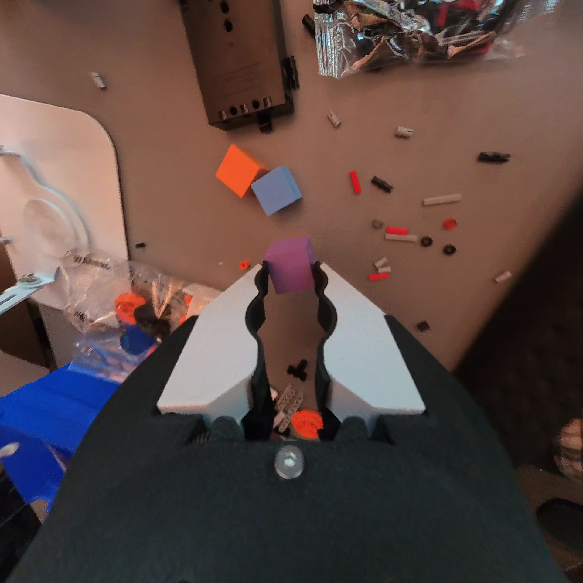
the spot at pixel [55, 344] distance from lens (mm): 358
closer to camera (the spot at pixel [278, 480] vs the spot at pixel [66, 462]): spot at pixel [278, 480]
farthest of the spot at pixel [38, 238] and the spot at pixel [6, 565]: spot at pixel [6, 565]
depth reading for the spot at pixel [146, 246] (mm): 253
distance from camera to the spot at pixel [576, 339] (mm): 176
